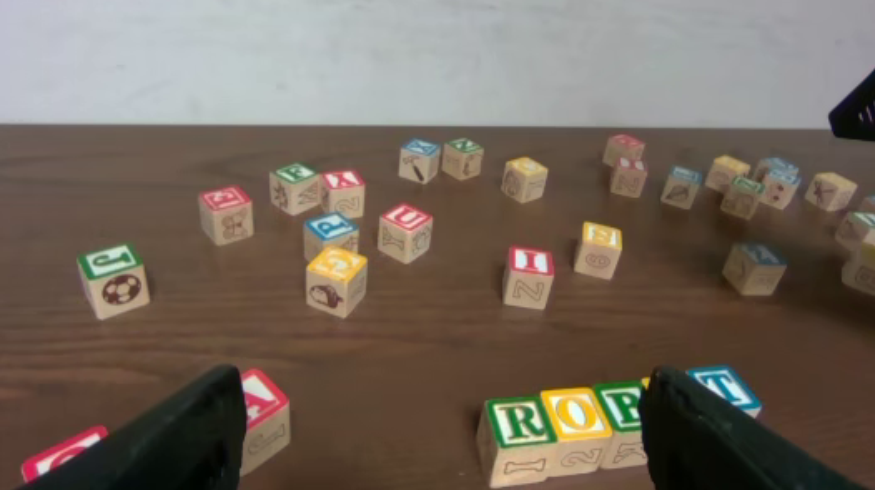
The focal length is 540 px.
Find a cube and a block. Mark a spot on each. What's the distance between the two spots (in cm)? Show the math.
Cube: at (405, 240), depth ≈ 39.7 cm
Block: at (112, 268), depth ≈ 32.0 cm
Gap in the image plane ≈ 17.1 cm
Depth gap = 39.7 - 32.0 = 7.7 cm
Distance = √(gap in the image plane² + depth gap²) = √(17.1² + 7.7²) = 18.8 cm
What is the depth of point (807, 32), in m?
0.728
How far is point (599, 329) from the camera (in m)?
0.370
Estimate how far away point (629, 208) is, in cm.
52.7
